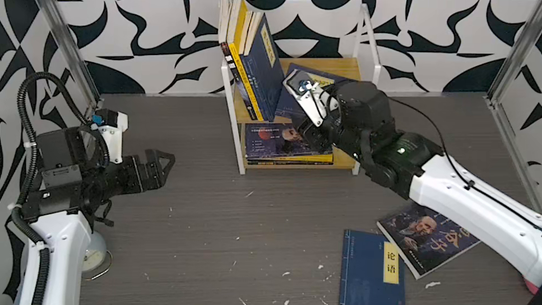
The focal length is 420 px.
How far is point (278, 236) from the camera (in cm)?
95.6
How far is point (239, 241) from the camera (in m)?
0.95
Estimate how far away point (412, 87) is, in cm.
128.1
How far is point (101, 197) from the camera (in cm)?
67.0
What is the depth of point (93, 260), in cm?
87.8
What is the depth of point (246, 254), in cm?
93.3
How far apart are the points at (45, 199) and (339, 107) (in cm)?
41.3
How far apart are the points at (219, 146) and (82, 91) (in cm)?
52.8
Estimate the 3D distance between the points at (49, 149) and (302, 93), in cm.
37.6
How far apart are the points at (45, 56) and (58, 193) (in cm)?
62.5
